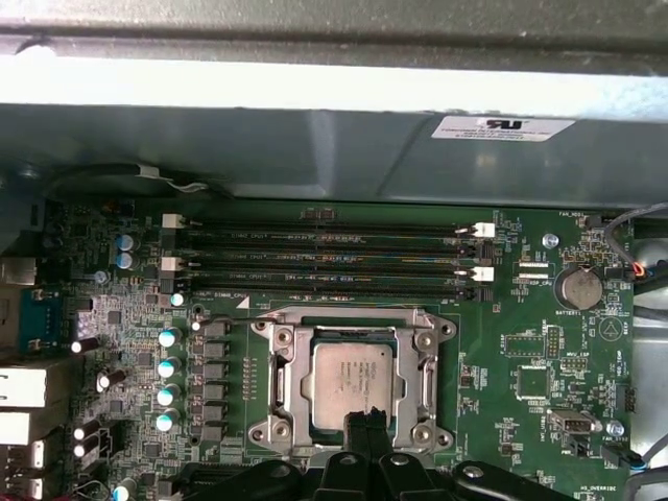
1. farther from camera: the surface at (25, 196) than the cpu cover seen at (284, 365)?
no
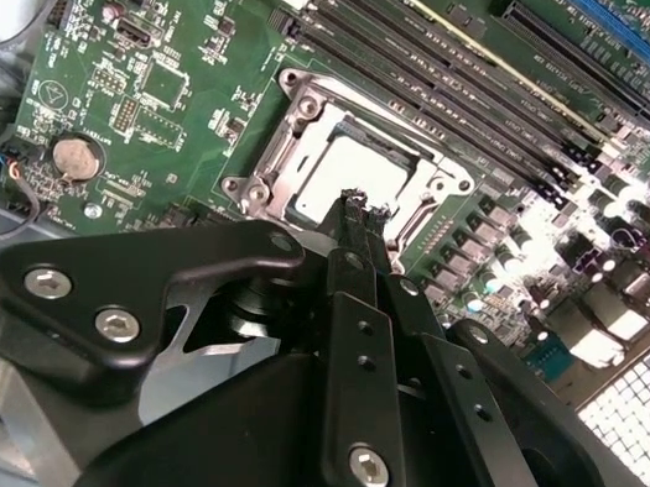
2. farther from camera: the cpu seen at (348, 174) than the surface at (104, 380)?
yes
